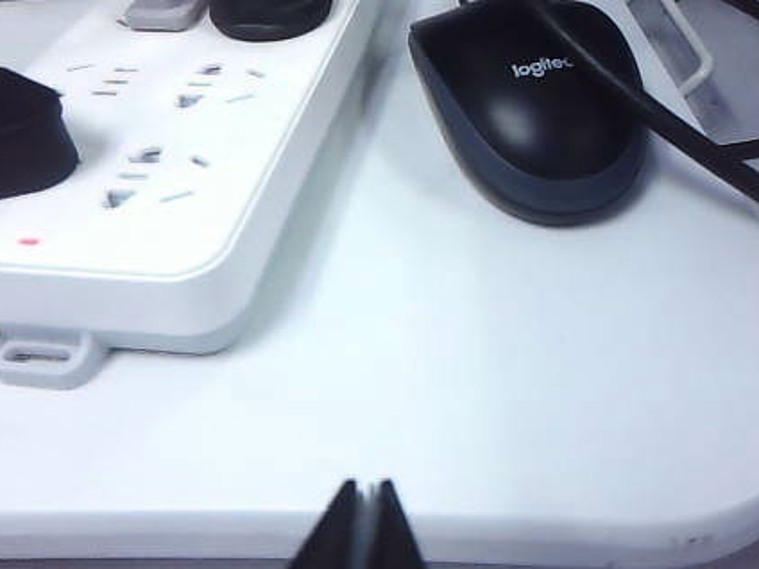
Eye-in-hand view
To bring the black mouse into the middle of the view after focusing on the white power strip, should I tell the operator to pan right or left? right
For someone facing the camera, would it be right to tell them the black mouse is on their right compared to the white power strip? no
